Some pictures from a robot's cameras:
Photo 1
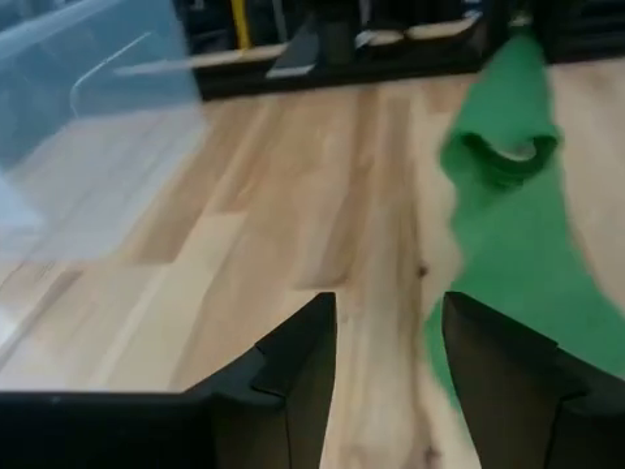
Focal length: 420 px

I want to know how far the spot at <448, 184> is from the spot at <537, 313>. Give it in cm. Around 12.9 centimeters
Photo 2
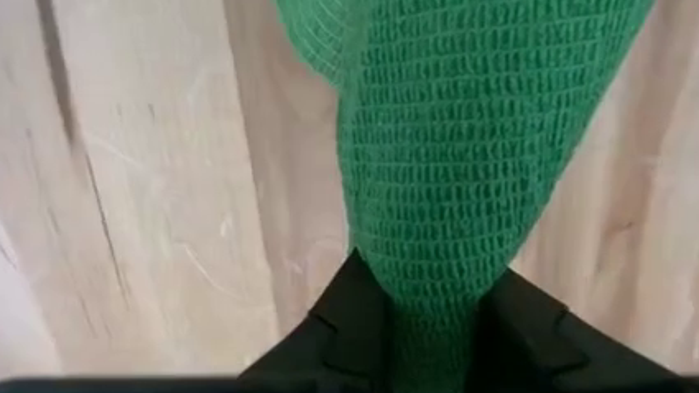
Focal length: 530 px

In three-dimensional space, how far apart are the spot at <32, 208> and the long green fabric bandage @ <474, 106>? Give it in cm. Around 17.2 centimeters
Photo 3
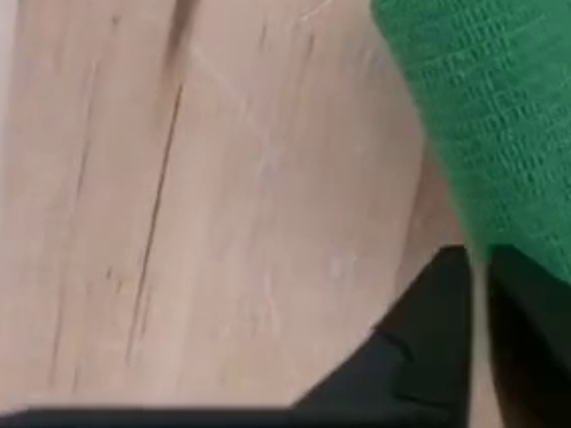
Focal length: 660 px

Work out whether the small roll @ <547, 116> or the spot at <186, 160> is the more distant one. The spot at <186, 160>
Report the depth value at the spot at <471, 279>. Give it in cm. Around 8.9 centimeters
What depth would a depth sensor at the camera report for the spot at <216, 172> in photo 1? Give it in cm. Around 38.7 centimeters
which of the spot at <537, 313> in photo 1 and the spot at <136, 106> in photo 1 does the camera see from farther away The spot at <136, 106> in photo 1
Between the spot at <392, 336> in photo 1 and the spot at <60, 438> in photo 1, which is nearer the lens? The spot at <60, 438> in photo 1
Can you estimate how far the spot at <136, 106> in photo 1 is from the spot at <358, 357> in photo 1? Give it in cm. Around 26.5 centimeters
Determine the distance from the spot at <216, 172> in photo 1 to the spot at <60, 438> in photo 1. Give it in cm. Around 36.3 centimeters
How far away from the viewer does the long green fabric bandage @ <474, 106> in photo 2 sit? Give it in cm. Around 6.9 centimeters
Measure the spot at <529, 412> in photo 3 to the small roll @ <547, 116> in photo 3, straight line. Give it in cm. Around 4.7 centimeters
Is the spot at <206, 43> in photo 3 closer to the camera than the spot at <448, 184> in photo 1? Yep
